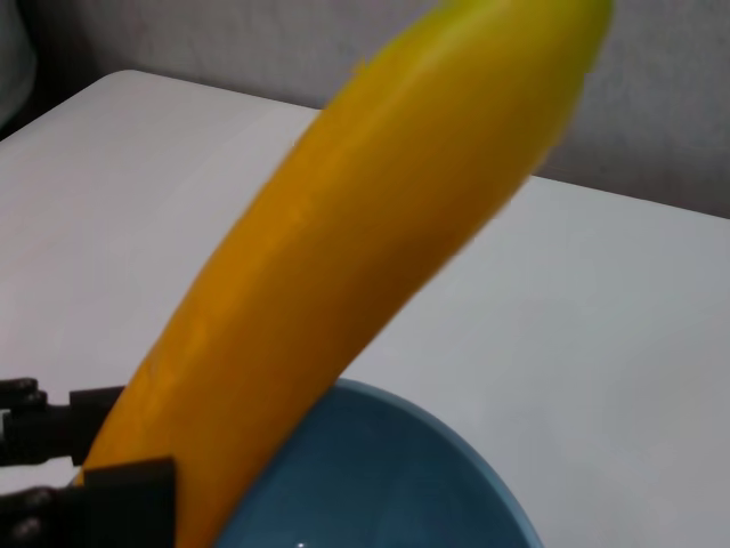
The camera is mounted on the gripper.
1. Is the spot at x=527, y=419 farther from the camera than the spot at x=49, y=17, or is it the other way around?
The spot at x=49, y=17 is the farther one.
2. What's the range from the camera to the spot at x=538, y=454?
Maybe 12.9 in.
3. what is distance of the spot at x=502, y=430 to the camera
Roughly 13.4 in.
4. Give me the range from the camera to the spot at x=534, y=281.
16.3 in.
5. Find the distance between the spot at x=603, y=352 and the camera.
Roughly 14.4 in from the viewpoint.
